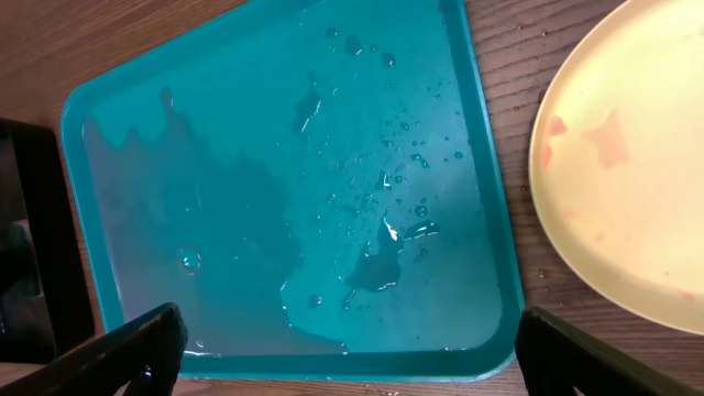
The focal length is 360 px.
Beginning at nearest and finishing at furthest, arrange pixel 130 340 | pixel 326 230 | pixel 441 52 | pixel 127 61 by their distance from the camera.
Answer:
pixel 130 340 → pixel 441 52 → pixel 326 230 → pixel 127 61

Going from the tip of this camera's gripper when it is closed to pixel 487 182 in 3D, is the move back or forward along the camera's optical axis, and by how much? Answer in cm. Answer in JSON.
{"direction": "forward", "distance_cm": 14.1}

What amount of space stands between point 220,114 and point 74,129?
0.190m

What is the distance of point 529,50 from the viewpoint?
22.3 centimetres

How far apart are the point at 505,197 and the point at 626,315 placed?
0.329 ft

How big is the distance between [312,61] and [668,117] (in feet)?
0.746

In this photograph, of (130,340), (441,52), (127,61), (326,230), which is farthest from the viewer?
(127,61)

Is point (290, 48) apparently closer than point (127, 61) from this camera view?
Yes

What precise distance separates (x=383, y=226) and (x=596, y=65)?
0.164 meters

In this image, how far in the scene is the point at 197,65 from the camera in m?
0.317

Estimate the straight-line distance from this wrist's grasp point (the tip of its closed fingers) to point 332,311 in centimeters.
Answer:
20.5

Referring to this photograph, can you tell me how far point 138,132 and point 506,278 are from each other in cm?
35.5

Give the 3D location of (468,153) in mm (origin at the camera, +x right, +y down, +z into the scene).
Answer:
(80, -29, 241)

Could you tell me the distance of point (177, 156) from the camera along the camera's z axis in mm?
336

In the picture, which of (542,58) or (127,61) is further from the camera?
(127,61)

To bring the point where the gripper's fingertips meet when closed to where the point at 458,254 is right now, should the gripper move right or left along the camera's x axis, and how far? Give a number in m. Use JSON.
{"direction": "right", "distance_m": 0.077}

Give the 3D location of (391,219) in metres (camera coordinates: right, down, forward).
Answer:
(0.031, 0.017, 0.265)

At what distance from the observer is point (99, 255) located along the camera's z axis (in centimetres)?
37.8

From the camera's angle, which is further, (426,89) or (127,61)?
(127,61)

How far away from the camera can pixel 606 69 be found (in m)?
0.200

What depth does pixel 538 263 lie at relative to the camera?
9.14 inches

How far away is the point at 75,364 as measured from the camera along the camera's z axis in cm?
6.2

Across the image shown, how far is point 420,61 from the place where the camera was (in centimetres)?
24.5

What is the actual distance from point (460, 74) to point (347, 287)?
0.177 metres

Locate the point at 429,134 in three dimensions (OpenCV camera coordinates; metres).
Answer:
(0.056, -0.043, 0.248)

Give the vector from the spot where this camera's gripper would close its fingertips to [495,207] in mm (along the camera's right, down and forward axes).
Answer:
(97, -28, 140)

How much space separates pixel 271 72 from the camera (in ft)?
0.949
